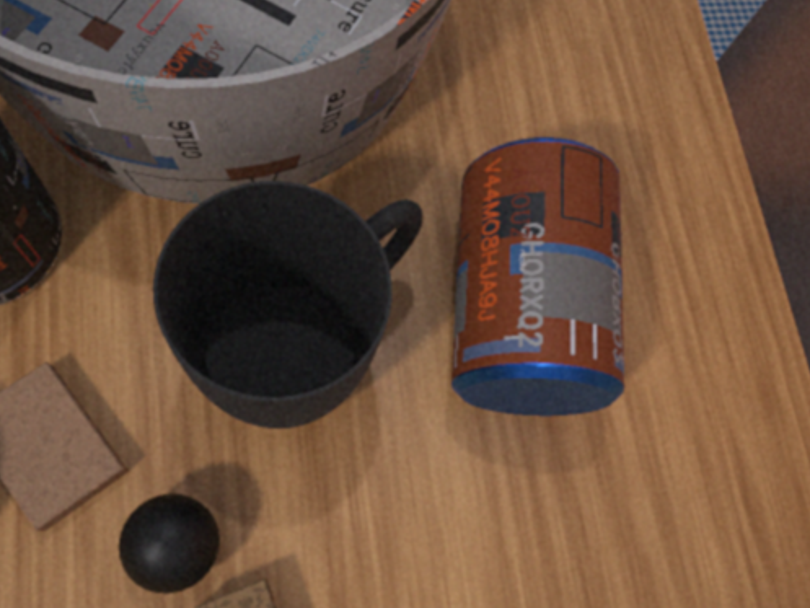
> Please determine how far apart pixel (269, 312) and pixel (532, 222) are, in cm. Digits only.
13.0
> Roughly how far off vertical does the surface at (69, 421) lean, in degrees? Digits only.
90
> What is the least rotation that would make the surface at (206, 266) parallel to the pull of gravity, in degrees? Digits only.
4
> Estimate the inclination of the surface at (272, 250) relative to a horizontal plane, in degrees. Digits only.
84
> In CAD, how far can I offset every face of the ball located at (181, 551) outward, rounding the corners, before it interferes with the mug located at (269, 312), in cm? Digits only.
3.7
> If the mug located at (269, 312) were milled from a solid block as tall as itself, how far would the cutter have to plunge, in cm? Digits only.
8.5
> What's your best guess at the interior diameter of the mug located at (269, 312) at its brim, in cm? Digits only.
8.3
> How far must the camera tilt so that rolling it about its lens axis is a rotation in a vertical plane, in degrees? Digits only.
68
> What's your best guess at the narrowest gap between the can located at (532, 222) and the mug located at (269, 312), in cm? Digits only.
2.0
